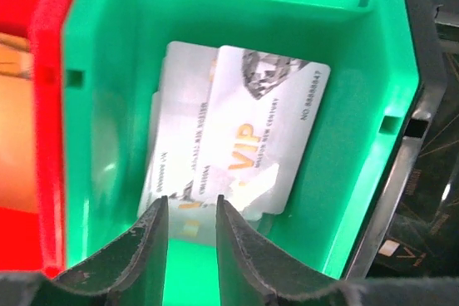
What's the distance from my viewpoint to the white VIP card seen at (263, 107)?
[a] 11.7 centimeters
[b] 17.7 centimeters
b
